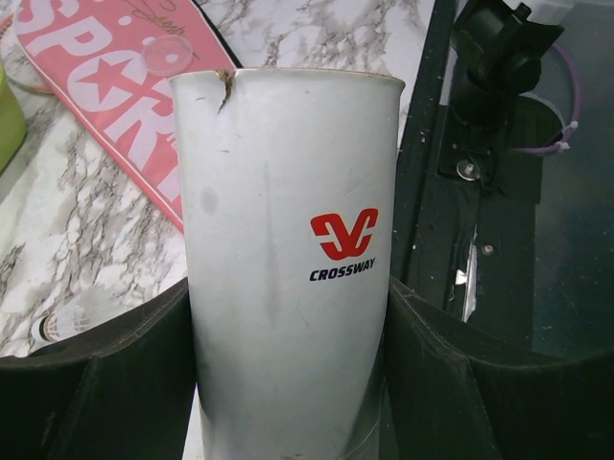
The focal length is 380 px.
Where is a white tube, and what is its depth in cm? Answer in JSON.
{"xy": [289, 150], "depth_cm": 8.2}
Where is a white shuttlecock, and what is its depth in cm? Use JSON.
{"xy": [97, 306], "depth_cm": 37.1}
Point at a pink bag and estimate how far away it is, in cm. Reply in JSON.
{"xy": [83, 45], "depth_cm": 50.7}
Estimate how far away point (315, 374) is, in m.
0.098
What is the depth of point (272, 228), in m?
0.087
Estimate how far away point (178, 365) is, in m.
0.109
